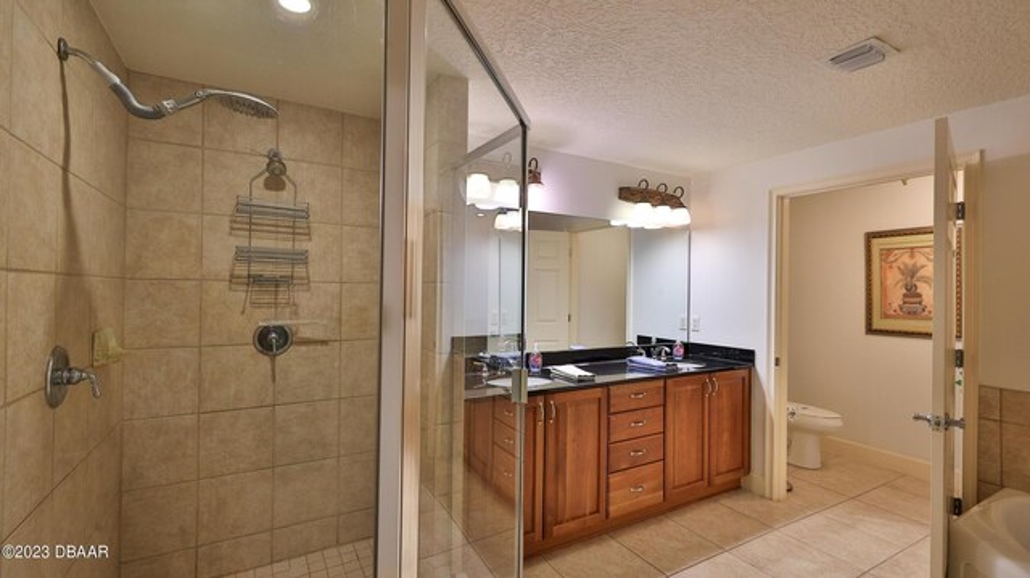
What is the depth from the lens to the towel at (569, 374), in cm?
250.8
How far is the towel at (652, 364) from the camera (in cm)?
296.4
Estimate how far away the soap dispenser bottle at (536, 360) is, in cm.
264.8
